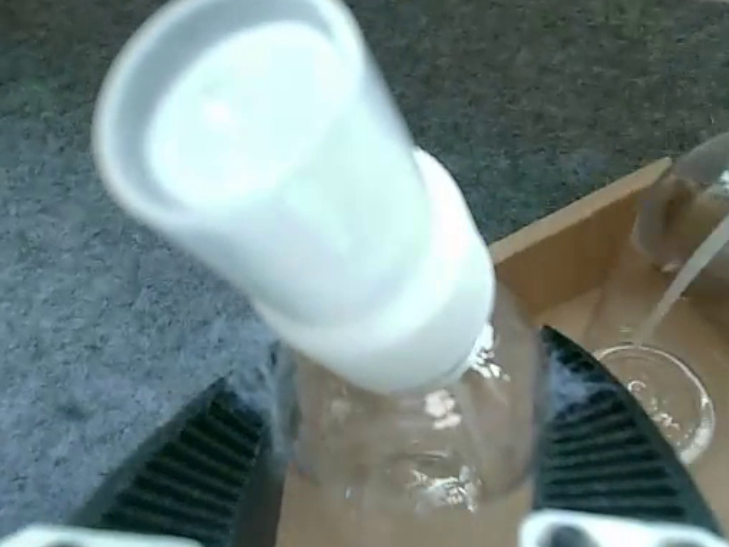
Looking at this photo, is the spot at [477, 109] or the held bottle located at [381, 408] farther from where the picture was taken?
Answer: The spot at [477, 109] lies farther out.
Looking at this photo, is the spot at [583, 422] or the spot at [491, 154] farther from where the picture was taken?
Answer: The spot at [491, 154] lies farther out.
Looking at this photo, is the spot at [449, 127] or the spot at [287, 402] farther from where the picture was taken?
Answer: The spot at [449, 127] lies farther out.
